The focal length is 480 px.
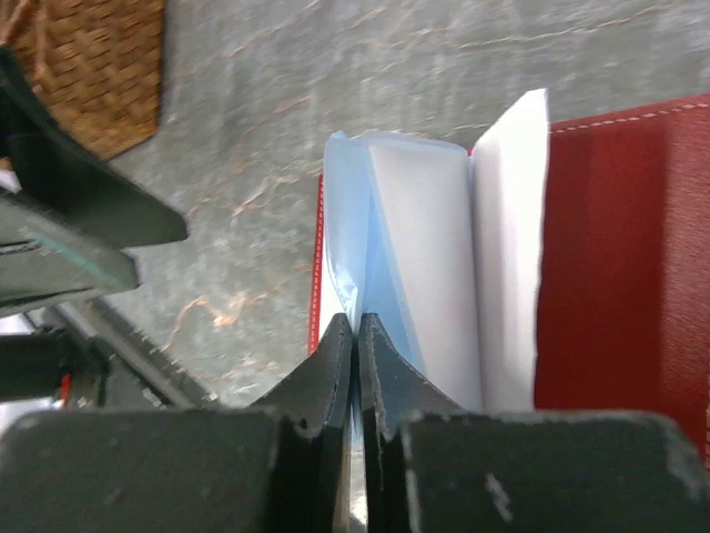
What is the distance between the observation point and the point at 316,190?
227 millimetres

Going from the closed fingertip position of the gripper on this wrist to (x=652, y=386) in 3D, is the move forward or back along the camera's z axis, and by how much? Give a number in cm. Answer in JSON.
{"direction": "back", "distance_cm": 3.3}

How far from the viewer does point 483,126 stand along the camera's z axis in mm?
166

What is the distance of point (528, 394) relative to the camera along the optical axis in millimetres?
127

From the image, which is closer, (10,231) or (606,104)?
(606,104)

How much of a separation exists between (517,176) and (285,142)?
5.91 inches

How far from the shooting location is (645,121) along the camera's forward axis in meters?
0.12

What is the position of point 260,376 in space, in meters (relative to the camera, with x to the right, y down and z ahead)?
(-0.049, 0.058, 0.251)

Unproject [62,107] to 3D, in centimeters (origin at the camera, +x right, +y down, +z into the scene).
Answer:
(-19.5, -10.6, 32.0)

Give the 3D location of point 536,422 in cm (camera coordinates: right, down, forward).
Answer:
(1.3, 1.1, 3.3)

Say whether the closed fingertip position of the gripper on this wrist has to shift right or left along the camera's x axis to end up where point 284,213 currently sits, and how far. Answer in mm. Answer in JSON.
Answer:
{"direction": "left", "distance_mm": 37}

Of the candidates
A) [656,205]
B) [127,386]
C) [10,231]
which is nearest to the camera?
[656,205]

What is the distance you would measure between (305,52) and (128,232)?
126 millimetres

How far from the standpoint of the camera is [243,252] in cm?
26.9

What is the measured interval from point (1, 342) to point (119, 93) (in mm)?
249

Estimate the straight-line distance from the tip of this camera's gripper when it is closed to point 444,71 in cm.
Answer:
10.1

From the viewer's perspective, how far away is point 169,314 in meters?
0.33

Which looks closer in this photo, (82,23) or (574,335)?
(574,335)

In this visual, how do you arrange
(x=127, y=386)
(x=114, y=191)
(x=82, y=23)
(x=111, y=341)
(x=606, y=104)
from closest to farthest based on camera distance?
(x=606, y=104), (x=114, y=191), (x=82, y=23), (x=127, y=386), (x=111, y=341)

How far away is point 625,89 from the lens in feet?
0.44

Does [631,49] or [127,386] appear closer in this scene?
[631,49]

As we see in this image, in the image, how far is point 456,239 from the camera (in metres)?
0.14

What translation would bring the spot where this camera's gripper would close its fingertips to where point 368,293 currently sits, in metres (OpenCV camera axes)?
(0.003, -0.010, -0.014)

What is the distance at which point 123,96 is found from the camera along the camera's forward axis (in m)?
0.34

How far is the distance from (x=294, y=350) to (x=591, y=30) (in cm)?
17.5

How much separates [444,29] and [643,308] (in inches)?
4.88

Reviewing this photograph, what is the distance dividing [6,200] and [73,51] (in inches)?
8.03
